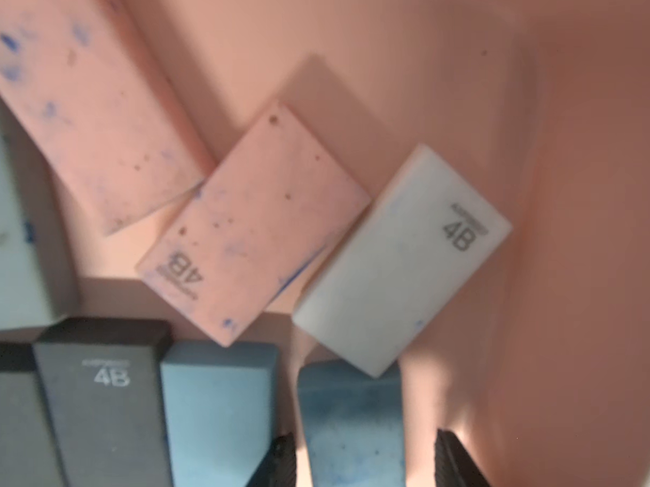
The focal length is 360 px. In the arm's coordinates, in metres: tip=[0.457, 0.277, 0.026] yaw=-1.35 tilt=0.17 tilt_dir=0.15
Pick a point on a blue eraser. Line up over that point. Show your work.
Blue eraser: pixel (352, 454)
Where the gripper would land: (357, 446)
Gap right in the picture ≈ -0.001 m
Gap up in the picture ≈ 0.001 m
Picture right, in the arm's axes = (cos(yaw), sin(yaw)) = (cos(-1.35), sin(-1.35)) = (0.219, -0.976)
Picture up, in the arm's axes = (-sin(yaw), cos(yaw)) = (0.976, 0.219)
Move = gap right × picture right + gap up × picture up = -0.001 × (0.219, -0.976) + 0.001 × (0.976, 0.219) = (0.001, 0.001) m
Goal = tip + move = (0.457, 0.277) + (0.001, 0.001) = (0.458, 0.278) m
Length of the move = √(0.001² + 0.001²) = 0.001 m
Lined up before the move (within 0.02 m)? 0.001 < 0.02, so yes
